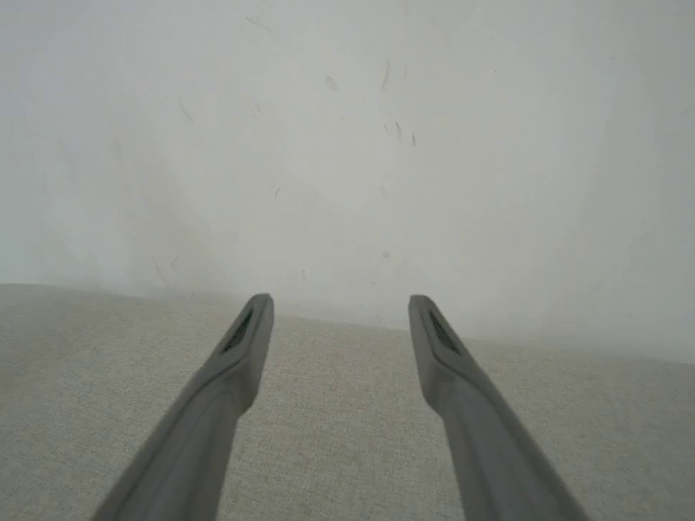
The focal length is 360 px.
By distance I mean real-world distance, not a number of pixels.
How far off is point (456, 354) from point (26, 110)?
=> Roughly 0.729 metres
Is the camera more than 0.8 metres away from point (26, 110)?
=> No
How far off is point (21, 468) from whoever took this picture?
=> Roughly 0.232 metres
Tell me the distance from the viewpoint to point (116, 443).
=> Roughly 0.253 metres
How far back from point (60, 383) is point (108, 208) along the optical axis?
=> Roughly 0.265 metres
